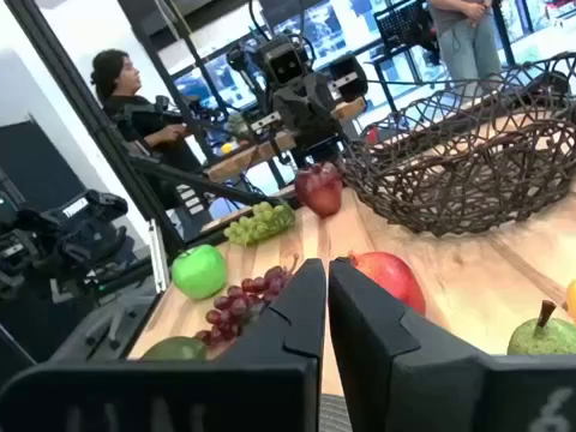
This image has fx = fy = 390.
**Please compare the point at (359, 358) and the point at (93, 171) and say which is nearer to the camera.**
Closer: the point at (359, 358)

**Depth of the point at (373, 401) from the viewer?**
The depth is 0.071 m.

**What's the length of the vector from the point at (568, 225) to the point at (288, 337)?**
Just about 0.406 m.

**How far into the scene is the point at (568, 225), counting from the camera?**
Depth: 0.368 m.

